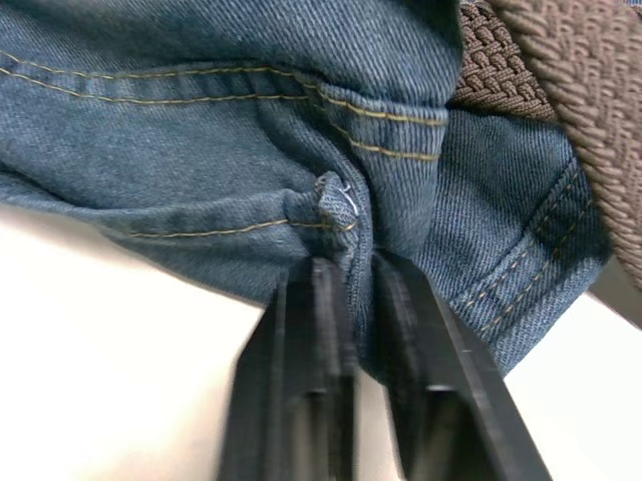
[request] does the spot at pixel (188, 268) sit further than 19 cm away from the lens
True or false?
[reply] false
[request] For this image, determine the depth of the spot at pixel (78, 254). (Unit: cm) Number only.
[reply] 11.0
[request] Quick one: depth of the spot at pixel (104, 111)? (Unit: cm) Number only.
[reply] 10.2
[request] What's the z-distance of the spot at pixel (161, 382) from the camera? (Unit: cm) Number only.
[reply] 9.9
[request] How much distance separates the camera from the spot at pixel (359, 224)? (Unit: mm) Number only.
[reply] 83
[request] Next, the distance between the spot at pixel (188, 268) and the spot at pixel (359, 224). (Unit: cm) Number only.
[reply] 5.1
